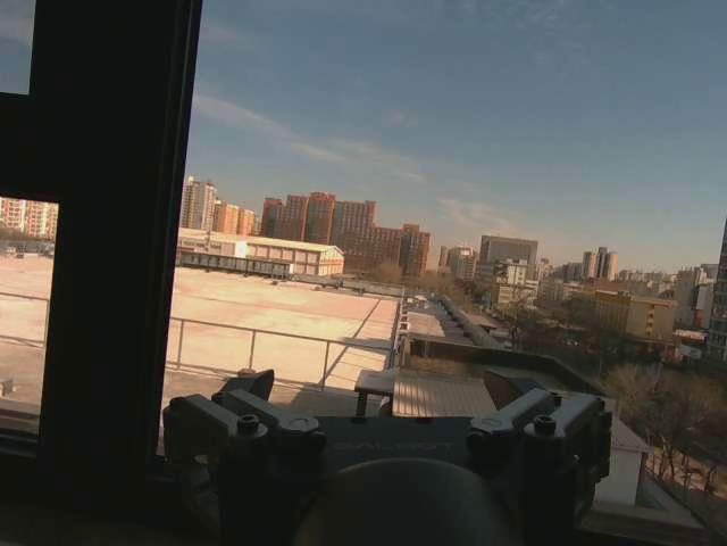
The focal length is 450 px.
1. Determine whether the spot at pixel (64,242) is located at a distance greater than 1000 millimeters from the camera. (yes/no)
no
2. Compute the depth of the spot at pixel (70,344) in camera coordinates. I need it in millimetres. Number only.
548
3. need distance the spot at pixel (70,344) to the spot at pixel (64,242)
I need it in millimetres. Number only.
125
